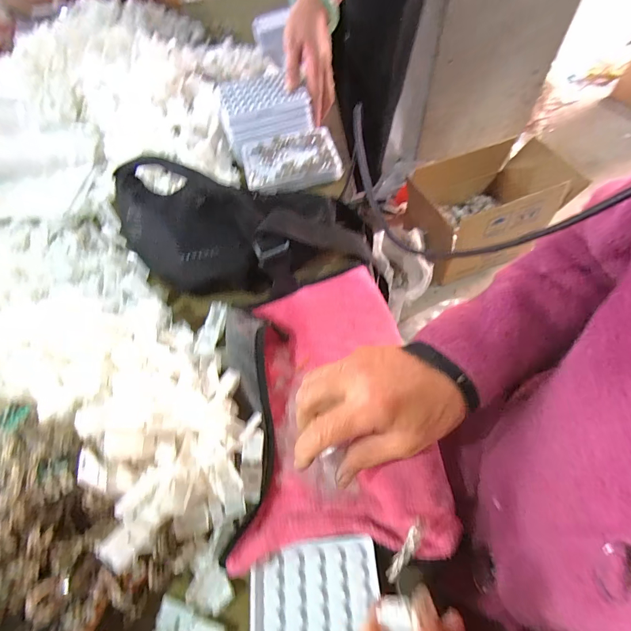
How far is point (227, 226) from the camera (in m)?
0.347
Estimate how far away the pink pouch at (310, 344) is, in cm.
32.8
